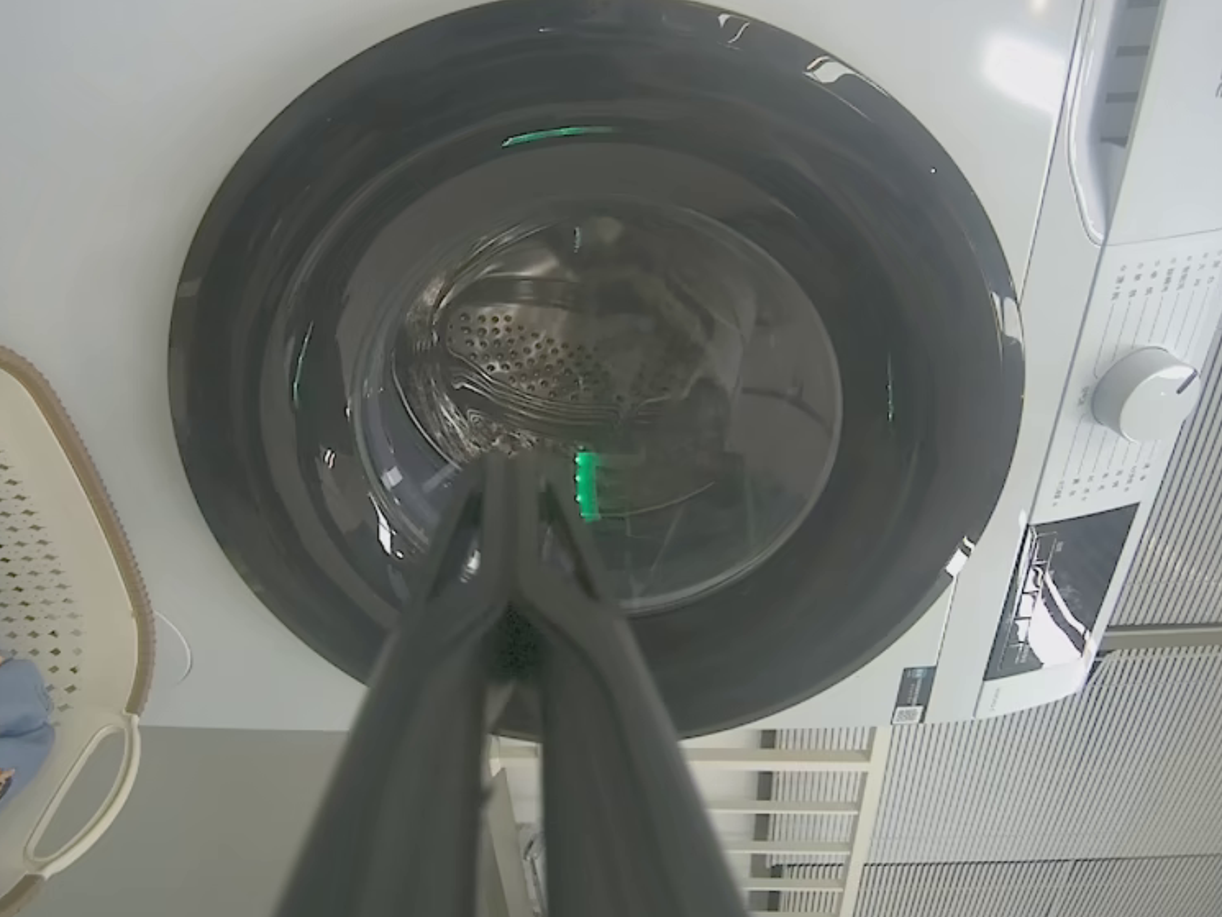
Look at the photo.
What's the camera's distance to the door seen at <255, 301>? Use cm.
43.9 cm

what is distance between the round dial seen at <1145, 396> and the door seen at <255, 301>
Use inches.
19.9 in

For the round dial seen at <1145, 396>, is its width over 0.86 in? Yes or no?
yes

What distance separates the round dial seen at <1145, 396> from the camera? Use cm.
45.9 cm

